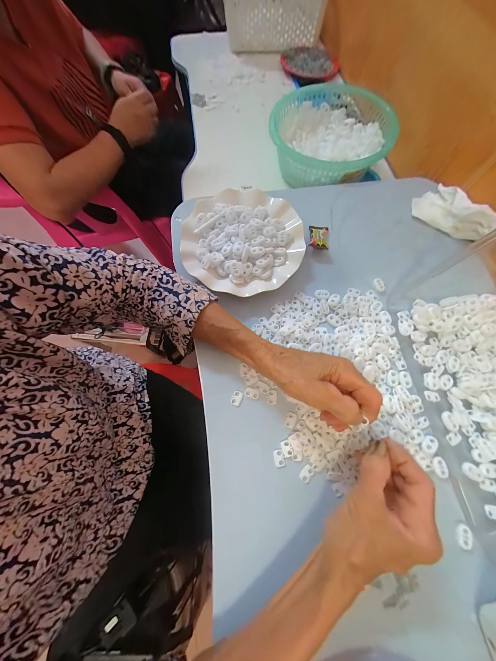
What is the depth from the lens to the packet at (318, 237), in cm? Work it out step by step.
Edges: (318, 226), (318, 249)
True size across the view ≈ 3.7 cm
Size in pixels = 249 - 226 = 23 px
Focal length ≈ 220 px
Distance from the camera = focal length * true size / size in pixels = 220 * 3.7 / 23 = 35.4 cm
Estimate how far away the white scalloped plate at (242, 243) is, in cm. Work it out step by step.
Edges: (179, 244), (305, 244)
True size across the view ≈ 19.3 cm
Size in pixels = 305 - 179 = 126 px
Distance from the camera = focal length * true size / size in pixels = 220 * 19.3 / 126 = 33.7 cm
